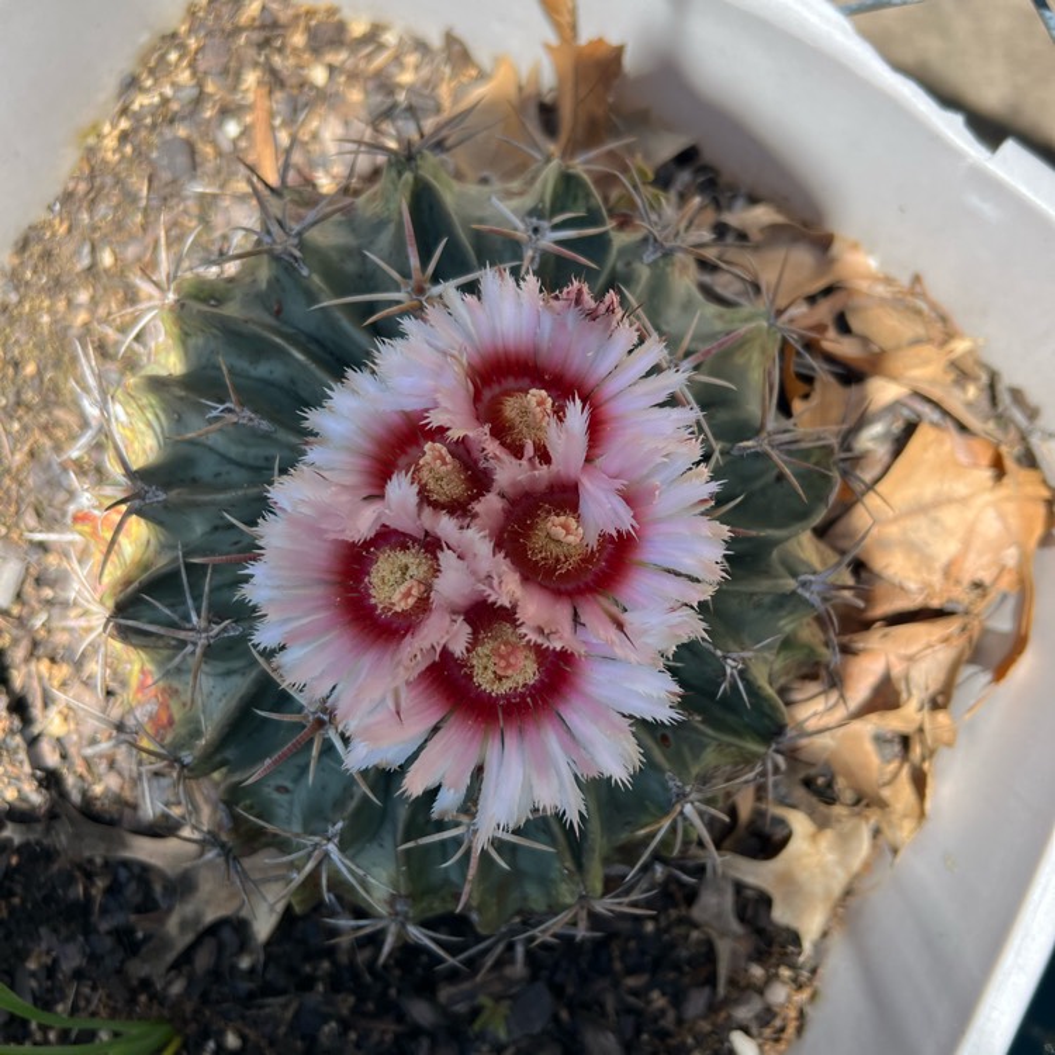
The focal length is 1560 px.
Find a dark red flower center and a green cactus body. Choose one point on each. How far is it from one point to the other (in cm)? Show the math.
Dark red flower center: at (500, 671), depth ~ 21.3 cm
Green cactus body: at (265, 433), depth ~ 26.1 cm
Offset across the image ~ 5.3 cm
Depth offset = 26.1 - 21.3 = 4.8 cm
Straight-line distance = sqrt(offset across the image**2 + depth offset**2) = sqrt(5.3**2 + 4.8**2) = 7.2 cm
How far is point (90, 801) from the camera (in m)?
0.371
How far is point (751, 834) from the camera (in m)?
0.357
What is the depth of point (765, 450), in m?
0.268
